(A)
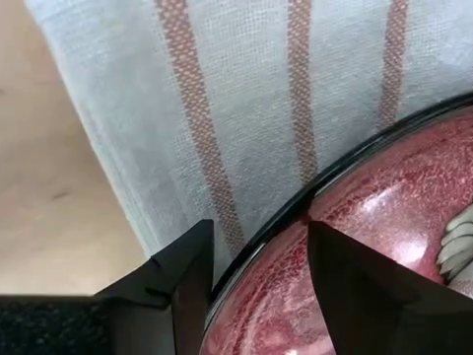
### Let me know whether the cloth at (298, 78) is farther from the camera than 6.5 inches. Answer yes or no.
no

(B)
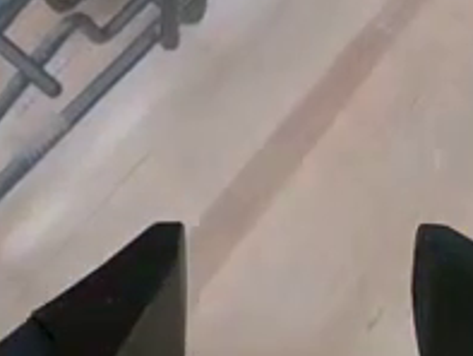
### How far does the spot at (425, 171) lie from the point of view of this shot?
about 8.7 inches

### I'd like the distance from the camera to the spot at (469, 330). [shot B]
about 3.3 inches

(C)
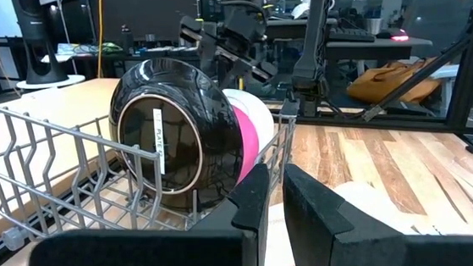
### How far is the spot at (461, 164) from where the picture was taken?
about 21.7 inches

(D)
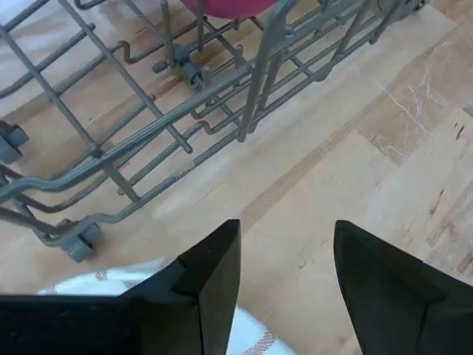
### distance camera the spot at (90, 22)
about 10.3 inches

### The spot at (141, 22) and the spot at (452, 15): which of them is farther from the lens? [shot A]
the spot at (452, 15)

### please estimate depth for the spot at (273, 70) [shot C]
about 18.6 inches

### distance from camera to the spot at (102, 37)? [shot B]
about 8.9 inches

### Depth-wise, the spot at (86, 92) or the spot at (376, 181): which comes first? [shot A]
the spot at (86, 92)

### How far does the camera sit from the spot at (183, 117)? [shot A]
about 3.4 inches

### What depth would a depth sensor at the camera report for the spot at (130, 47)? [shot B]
about 8.9 inches

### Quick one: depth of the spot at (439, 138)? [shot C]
about 27.0 inches

